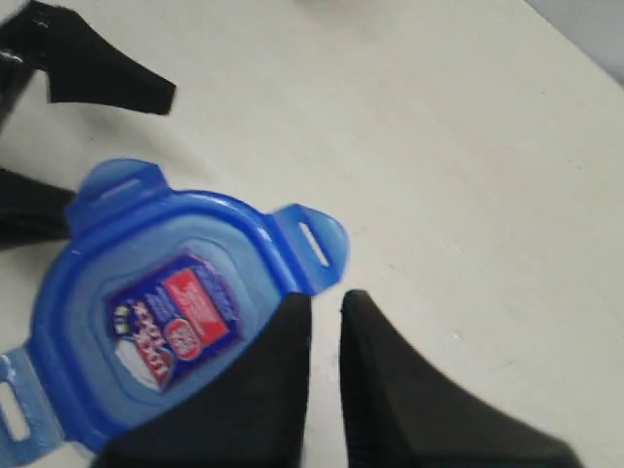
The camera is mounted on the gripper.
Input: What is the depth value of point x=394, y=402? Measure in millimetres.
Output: approx. 68mm
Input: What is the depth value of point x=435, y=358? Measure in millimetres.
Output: approx. 341mm
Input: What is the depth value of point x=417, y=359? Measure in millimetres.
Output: approx. 82mm
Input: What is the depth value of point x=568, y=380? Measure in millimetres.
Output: approx. 349mm
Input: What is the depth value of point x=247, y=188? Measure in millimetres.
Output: approx. 360mm
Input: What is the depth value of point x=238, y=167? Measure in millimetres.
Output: approx. 364mm
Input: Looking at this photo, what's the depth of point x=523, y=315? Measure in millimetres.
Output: approx. 359mm
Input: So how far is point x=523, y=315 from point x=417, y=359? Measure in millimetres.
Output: approx. 313mm
